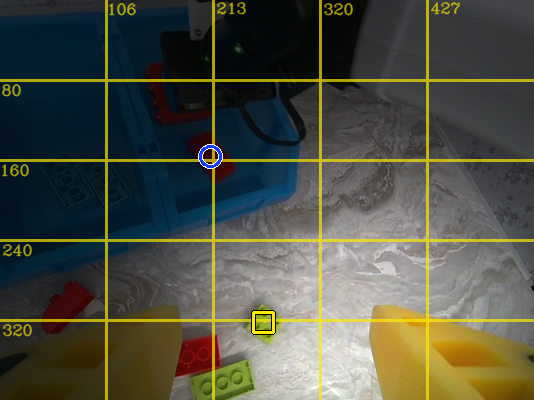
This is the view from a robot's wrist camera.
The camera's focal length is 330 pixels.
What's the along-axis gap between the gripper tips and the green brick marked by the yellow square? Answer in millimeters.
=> Around 200 millimetres.
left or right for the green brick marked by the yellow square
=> Left.
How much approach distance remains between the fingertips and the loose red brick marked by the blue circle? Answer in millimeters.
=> Around 329 millimetres.
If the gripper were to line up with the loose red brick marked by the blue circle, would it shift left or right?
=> Left.
